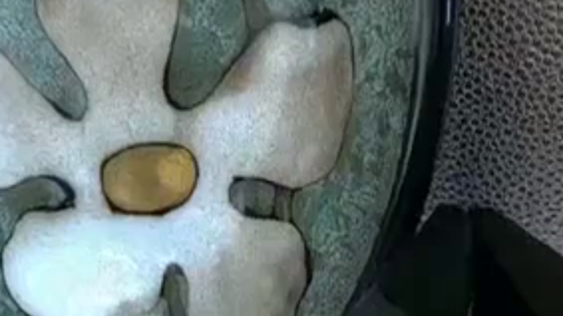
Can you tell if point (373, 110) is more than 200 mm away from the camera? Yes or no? no
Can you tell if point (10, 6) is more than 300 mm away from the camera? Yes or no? no
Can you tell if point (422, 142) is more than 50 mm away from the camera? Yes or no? yes
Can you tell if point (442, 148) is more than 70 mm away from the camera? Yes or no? yes
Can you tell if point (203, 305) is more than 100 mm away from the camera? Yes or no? yes
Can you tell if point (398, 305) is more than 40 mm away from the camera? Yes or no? yes
